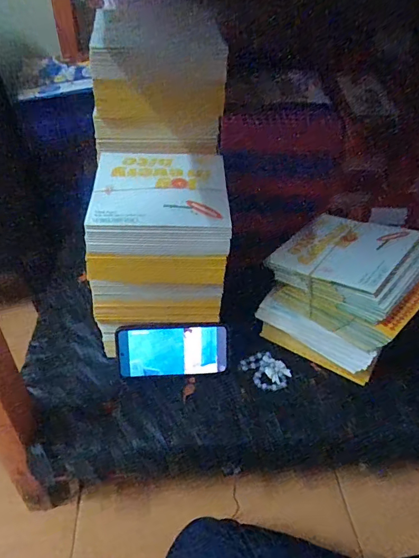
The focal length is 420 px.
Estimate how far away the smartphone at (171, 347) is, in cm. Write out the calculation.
Opposite edges: (116, 352), (227, 349)
Real size parallel to the image plane ≈ 16.1 cm
Size in the image = √((227 - 116)² + (352 - 349)²) = 111 px
Depth = focal length × real size / size in the image = 420 × 16.1 / 111 = 60.9 cm
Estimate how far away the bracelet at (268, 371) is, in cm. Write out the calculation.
Opposite edges: (251, 355), (284, 388)
Real size parallel to the image plane ≈ 7.0 cm
Size in the image = √((284 - 251)² + (388 - 355)²) = 47 px
Depth = focal length × real size / size in the image = 420 × 7.0 / 47 = 62.6 cm
